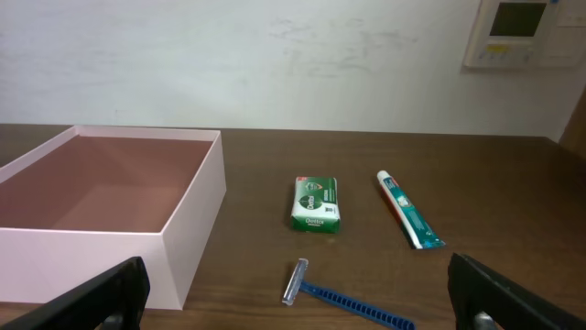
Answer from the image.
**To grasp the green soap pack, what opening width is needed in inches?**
2.1

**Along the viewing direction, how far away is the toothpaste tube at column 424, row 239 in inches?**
13.2

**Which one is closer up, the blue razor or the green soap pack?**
blue razor

